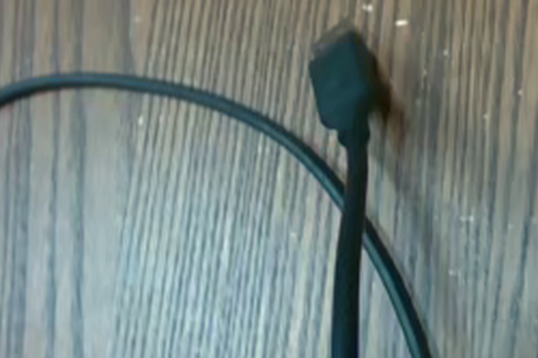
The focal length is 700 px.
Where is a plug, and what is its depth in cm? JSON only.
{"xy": [343, 70], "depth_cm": 17.2}
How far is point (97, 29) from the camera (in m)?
0.22
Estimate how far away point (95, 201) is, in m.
0.20
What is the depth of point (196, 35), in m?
0.20
